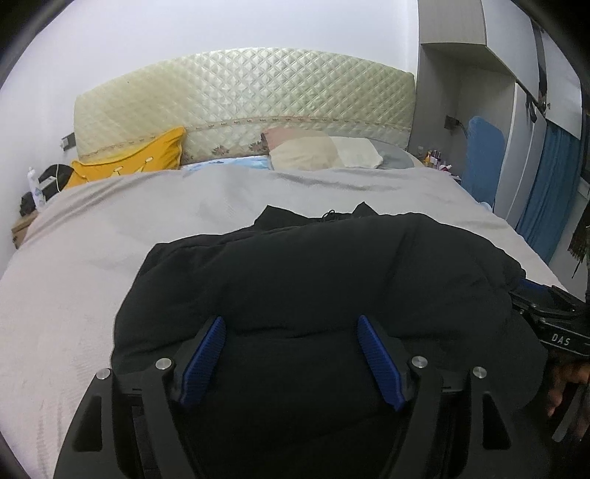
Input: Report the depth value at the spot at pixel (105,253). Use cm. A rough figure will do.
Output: 33
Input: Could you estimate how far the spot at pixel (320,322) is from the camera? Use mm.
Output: 121
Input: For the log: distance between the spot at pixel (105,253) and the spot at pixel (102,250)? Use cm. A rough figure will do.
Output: 2
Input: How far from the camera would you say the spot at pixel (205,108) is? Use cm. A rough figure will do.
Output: 75
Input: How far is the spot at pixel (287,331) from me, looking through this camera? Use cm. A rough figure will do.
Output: 12
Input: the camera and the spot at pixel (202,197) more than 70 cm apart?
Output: No
